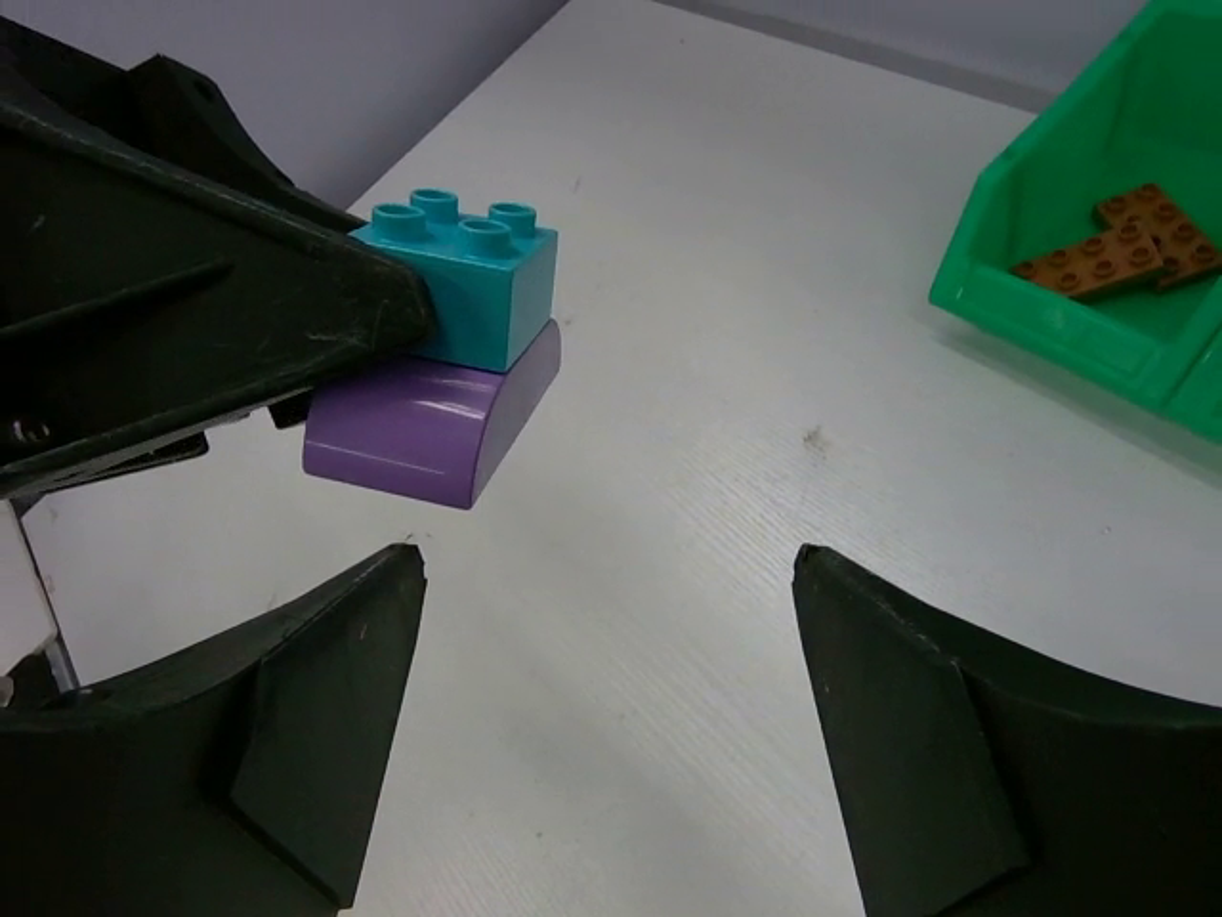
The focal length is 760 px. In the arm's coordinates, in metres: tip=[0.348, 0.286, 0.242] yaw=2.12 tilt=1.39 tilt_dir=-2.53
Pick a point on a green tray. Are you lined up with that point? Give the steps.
Green tray: pixel (1135, 123)
Where the gripper would land if lowered vertically: (777, 749)
Gap right in the image: about 0.235 m
Gap up in the image: about 0.309 m
Image right, in the arm's axes = (cos(yaw), sin(yaw)) = (cos(2.12), sin(2.12)) = (-0.522, 0.853)
Image up, in the arm's axes = (-sin(yaw), cos(yaw)) = (-0.853, -0.522)
Move = gap right * image right + gap up * image up = 0.235 * (-0.522, 0.853) + 0.309 * (-0.853, -0.522) = (-0.386, 0.039) m
New position = tip + move = (0.348, 0.286) + (-0.386, 0.039) = (-0.038, 0.325) m
Distance to move = sqrt((-0.386)^2 + 0.039^2) = 0.388 m
Lined up (within 0.02 m)? 0.388 >= 0.02, so no
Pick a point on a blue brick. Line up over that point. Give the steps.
Blue brick: pixel (485, 268)
Where the gripper would land if lowered vertically: (777, 749)
Gap right in the image: about -0.003 m
Gap up in the image: about 0.033 m
Image right, in the arm's axes = (cos(yaw), sin(yaw)) = (cos(2.12), sin(2.12)) = (-0.522, 0.853)
Image up, in the arm's axes = (-sin(yaw), cos(yaw)) = (-0.853, -0.522)
Move = gap right * image right + gap up * image up = -0.003 * (-0.522, 0.853) + 0.033 * (-0.853, -0.522) = (-0.027, -0.020) m
New position = tip + move = (0.348, 0.286) + (-0.027, -0.020) = (0.321, 0.266) m
Distance to move = sqrt((-0.027)^2 + (-0.020)^2) = 0.034 m
Lined up before the move (within 0.02 m)? 0.034 >= 0.02, so no
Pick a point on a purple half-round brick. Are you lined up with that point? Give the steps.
Purple half-round brick: pixel (417, 428)
Where the gripper would land if lowered vertically: (777, 749)
Gap right in the image: about -0.019 m
Gap up in the image: about 0.011 m
Image right, in the arm's axes = (cos(yaw), sin(yaw)) = (cos(2.12), sin(2.12)) = (-0.522, 0.853)
Image up, in the arm's axes = (-sin(yaw), cos(yaw)) = (-0.853, -0.522)
Move = gap right * image right + gap up * image up = -0.019 * (-0.522, 0.853) + 0.011 * (-0.853, -0.522) = (0.001, -0.022) m
New position = tip + move = (0.348, 0.286) + (0.001, -0.022) = (0.349, 0.264) m
Distance to move = sqrt(0.001^2 + (-0.022)^2) = 0.022 m
Lined up (within 0.02 m)? 0.022 >= 0.02, so no
